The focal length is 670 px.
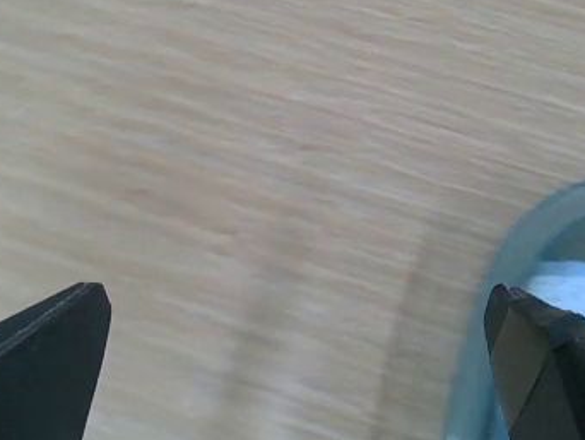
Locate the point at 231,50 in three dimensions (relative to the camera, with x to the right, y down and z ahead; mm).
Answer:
(-37, -102, 406)

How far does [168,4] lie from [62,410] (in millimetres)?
340

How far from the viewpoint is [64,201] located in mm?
384

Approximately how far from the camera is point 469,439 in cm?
33.2

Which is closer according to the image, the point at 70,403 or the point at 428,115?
the point at 70,403

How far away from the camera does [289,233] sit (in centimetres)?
37.3

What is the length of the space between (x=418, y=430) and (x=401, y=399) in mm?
17

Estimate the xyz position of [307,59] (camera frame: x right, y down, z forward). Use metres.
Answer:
(0.009, -0.096, 0.402)

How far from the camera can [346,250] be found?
0.368 metres

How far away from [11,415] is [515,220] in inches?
12.37

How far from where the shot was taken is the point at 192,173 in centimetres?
38.5

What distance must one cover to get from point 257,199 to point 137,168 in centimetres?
7.2

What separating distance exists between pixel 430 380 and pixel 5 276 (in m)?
0.238

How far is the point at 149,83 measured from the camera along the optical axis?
40.3cm

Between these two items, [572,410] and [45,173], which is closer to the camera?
[572,410]

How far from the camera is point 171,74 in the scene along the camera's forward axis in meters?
0.404

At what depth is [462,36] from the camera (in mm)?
402

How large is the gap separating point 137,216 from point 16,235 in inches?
2.74

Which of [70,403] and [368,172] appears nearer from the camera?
[70,403]

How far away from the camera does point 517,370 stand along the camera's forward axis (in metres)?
0.134

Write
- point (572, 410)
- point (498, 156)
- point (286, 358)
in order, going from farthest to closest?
point (498, 156)
point (286, 358)
point (572, 410)

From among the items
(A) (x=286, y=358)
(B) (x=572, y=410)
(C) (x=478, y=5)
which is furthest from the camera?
(C) (x=478, y=5)

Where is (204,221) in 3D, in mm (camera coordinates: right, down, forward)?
(-49, 1, 377)
